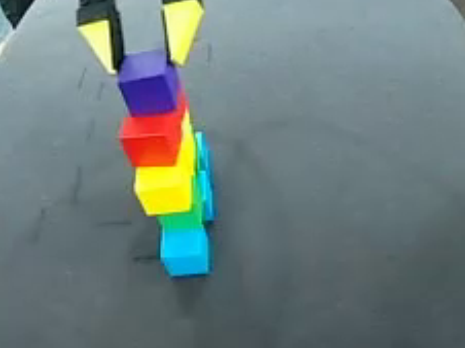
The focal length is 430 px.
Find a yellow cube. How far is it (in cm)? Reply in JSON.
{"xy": [163, 186], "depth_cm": 27.0}
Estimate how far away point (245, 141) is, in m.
0.401
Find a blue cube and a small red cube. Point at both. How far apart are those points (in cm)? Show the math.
Blue cube: at (186, 256), depth ≈ 31.2 cm
Small red cube: at (151, 138), depth ≈ 25.7 cm
Offset across the image ≈ 7.7 cm
Depth offset = 31.2 - 25.7 = 5.5 cm
Straight-line distance = √(offset across the image² + depth offset²) = √(7.7² + 5.5²) = 9.5 cm
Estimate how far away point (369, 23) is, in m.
0.479
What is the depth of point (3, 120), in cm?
49.7
